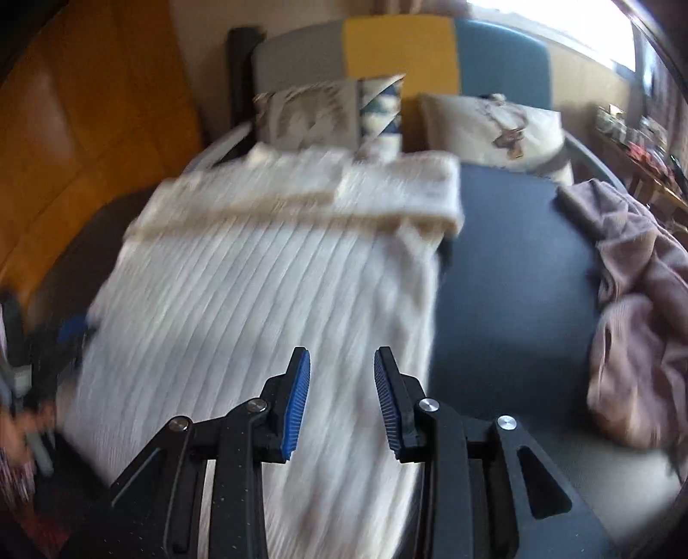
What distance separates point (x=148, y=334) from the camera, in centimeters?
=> 20.4 cm.
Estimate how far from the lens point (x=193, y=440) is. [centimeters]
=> 6.2 cm.
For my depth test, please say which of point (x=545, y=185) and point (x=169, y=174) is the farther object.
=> Point (x=169, y=174).
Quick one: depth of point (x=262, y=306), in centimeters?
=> 20.6 cm.
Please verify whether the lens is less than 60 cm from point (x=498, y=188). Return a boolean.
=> True
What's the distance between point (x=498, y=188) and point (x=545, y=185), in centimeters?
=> 11.4 cm.
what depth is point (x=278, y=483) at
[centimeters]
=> 11.9 cm.
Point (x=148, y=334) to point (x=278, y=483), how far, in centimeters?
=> 18.7 cm.
